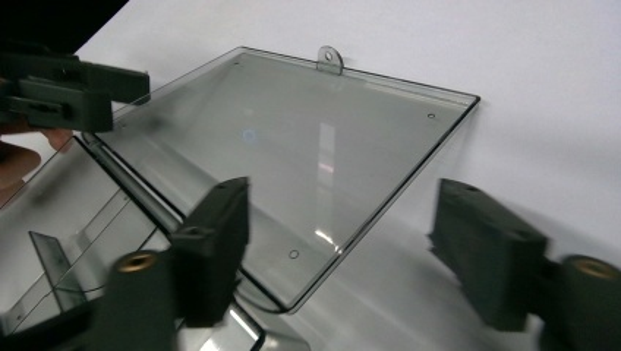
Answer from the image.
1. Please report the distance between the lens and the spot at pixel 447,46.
17 centimetres
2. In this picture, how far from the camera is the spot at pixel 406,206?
13 centimetres
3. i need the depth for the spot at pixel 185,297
7 centimetres
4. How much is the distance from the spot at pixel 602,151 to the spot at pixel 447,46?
9 centimetres
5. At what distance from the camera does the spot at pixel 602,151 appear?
11 centimetres
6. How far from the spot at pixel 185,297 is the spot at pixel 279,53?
20 centimetres
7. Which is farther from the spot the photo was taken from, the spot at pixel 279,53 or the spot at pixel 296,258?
the spot at pixel 279,53
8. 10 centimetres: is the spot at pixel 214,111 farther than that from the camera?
yes
